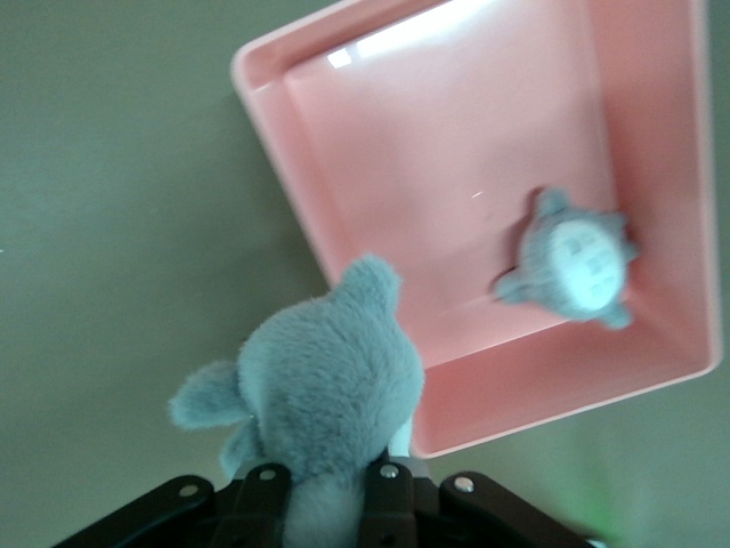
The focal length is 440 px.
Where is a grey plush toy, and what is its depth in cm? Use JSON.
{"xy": [576, 251], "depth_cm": 31.6}
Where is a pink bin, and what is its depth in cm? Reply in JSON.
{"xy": [414, 120], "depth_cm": 33.9}
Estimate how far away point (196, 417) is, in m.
0.147
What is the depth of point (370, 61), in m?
0.321
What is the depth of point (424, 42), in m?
0.316
